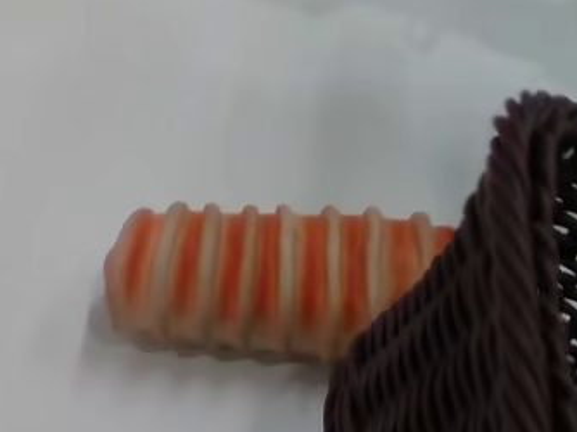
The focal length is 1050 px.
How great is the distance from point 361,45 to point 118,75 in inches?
5.10

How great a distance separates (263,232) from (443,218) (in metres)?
0.105

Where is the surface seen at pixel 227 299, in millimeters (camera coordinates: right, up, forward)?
(-23, -31, 393)

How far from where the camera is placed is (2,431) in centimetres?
39.1

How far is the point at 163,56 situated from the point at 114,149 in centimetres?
7.4

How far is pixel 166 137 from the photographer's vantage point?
50.6 cm

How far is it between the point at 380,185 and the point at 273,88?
85 mm

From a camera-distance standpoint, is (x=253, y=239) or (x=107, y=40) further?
(x=107, y=40)

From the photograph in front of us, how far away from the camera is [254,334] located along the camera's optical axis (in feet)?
1.312

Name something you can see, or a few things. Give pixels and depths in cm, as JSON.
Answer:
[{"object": "bread", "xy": [273, 285], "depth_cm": 39.1}]

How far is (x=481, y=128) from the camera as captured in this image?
518 millimetres

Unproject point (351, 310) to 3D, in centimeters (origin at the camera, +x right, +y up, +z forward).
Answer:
(2.3, -3.5, 38.6)

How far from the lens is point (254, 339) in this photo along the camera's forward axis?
0.402 m

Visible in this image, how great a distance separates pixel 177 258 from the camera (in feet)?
1.299

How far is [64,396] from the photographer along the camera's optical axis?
0.403 metres

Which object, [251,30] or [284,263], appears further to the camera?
[251,30]

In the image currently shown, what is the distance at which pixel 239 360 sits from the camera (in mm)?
417
